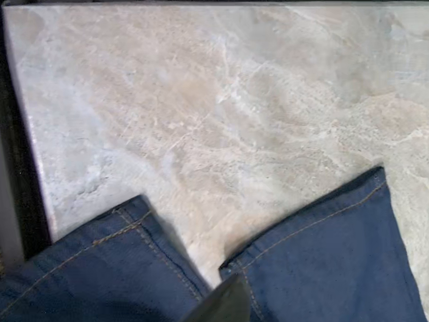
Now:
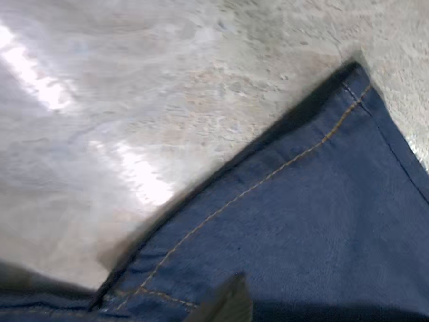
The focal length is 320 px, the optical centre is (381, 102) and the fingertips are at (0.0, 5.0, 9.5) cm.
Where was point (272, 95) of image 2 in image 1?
[339, 173]
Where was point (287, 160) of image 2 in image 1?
[339, 209]
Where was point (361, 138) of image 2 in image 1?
[378, 208]
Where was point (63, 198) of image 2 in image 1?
[233, 197]
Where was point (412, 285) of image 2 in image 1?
out of view
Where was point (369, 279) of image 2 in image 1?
out of view
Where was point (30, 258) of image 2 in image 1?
[199, 229]
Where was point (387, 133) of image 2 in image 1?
[389, 215]
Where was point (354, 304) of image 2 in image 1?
out of view
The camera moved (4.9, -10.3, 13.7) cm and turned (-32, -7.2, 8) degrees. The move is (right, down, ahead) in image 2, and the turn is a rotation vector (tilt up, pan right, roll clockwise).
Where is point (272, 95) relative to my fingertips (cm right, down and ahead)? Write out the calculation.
In image 1: (339, 173)
Lens distortion: small
Without the rotation = (339, 173) rotated by (32, 7.2, -8) degrees = (377, -8)
Parallax in x = 377 - 272 = 105 px
Pixels from centre = 377 - 381 = -4 px
Depth = (focal length · move right - pixels from centre · move ahead) / parallax = (320 · 4.9 - (-4) · 13.7) / 105 = (1568 - (-54.8)) / 105 = 1622.8 / 105 = 15.5 cm
Right of the camera = (x - centre x) · depth / focal length = (272 - 381) · 15.5 / 320 = -5.3 cm
Down from the camera = (y - centre y) · depth / focal length = (95 - 102) · 15.5 / 320 = -0.3 cm
Offset = (right, down, depth) - fingertips = (-5.3, -0.3, 15.5) - (0.0, 5.0, 9.5) = (-5.3, -5.3, 6.0) cm
Would the fingertips close on that exact spot? no
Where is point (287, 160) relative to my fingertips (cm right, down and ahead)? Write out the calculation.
In image 1: (339, 209)
Lens distortion: small
Without the rotation = (339, 209) rotated by (32, 7.2, -8) degrees = (383, 27)
Parallax in y = 27 - 160 = -133 px
Pixels from centre = 27 - 102 = -75 px
Depth = (focal length · move down - pixels from centre · move ahead) / parallax = (320 · (-10.3) - (-75) · 13.7) / (-133) = (-3296 - (-1027.5)) / (-133) = -2268.5 / (-133) = 17.1 cm
Right of the camera ≈ -5.0 cm
Down from the camera ≈ 2.9 cm
Offset = (right, down, depth) - fingertips = (-5.0, 2.9, 17.1) - (0.0, 5.0, 9.5) = (-5.0, -2.1, 7.6) cm
Would the fingertips close on that exact spot? no
